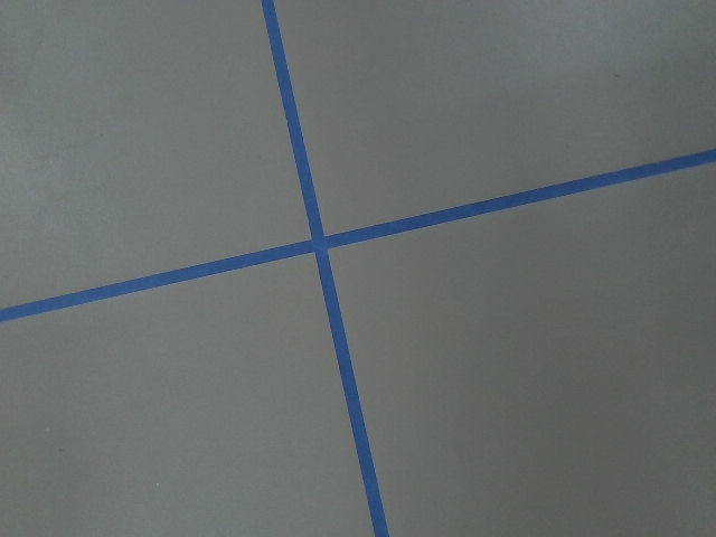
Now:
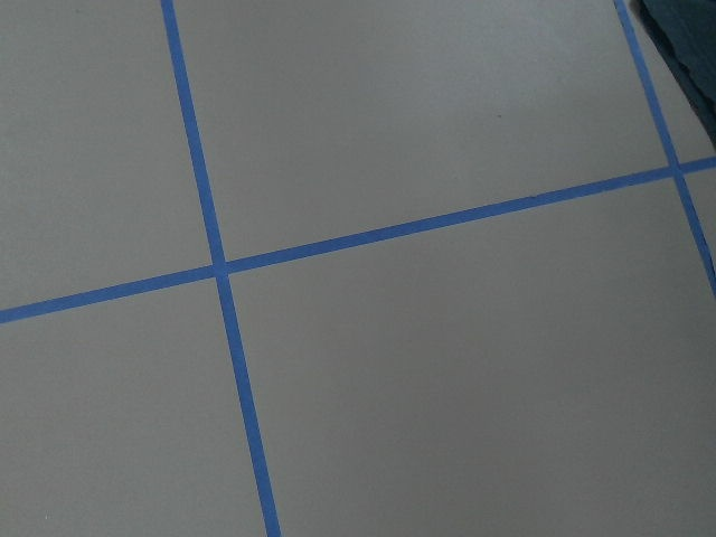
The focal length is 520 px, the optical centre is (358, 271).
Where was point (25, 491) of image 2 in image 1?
[137, 459]
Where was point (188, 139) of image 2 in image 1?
[285, 111]
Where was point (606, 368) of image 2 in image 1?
out of view
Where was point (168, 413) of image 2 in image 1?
[271, 387]
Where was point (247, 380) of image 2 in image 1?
[348, 357]
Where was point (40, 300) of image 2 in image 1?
[147, 274]
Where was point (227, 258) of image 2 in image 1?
[326, 233]
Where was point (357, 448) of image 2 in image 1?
[461, 429]
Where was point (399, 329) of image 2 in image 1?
[505, 307]
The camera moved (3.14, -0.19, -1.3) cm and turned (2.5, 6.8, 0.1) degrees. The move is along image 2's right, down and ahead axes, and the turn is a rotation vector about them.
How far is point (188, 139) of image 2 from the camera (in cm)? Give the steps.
Match in image 1: (285, 111)
Lens distortion: small
Corrected for the turn = (285, 111) rotated by (-2.5, -6.8, -0.1) degrees = (222, 132)
Disparity in x = 222 − 188 = 34 px
Pixels from centre = 222 − 358 = -136 px
Depth = (focal length × move right − pixels from centre × move ahead) / disparity = (520 × 3.14 − (-136) × (-1.3)) / 34 = (1632.8 − 176.8) / 34 = 1456 / 34 = 42.8 cm
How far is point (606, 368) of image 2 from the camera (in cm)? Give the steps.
Match in image 1: out of view, so can't triangulate
Depth by eye ≈ 42.7 cm
